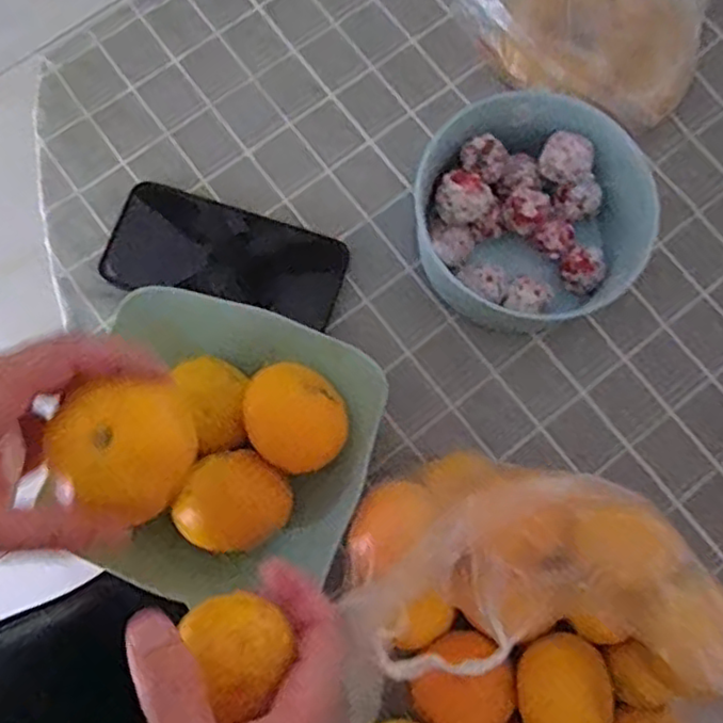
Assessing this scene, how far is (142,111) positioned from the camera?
1.731ft

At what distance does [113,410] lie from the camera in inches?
11.68

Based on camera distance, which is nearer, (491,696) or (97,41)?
(491,696)

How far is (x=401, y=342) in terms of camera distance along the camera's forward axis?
48.8cm

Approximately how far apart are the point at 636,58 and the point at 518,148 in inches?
4.61

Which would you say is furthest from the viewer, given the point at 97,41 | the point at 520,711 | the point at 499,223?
the point at 97,41

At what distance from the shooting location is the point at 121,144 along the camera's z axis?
520mm

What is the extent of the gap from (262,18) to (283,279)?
0.712 feet

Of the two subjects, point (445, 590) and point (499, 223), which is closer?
point (445, 590)

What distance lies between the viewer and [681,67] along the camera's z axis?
1.609 feet

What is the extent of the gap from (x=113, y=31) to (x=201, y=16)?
0.228 feet

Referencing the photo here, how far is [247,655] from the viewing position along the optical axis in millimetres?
296

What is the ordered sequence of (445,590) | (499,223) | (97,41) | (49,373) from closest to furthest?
(49,373), (445,590), (499,223), (97,41)

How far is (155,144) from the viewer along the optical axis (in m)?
0.522

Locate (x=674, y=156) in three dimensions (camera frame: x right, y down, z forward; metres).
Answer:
(0.238, -0.156, 0.526)

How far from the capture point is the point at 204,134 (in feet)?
1.722

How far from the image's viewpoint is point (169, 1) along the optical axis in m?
0.545

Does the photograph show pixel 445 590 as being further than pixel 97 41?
No

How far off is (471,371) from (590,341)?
0.290ft

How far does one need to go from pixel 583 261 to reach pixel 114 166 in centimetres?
34.5

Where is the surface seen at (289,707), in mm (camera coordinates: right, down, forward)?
(-29, 140, 280)

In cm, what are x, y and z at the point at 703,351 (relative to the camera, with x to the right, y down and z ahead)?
(24.4, -0.7, 49.4)

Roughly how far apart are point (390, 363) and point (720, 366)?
0.767 ft
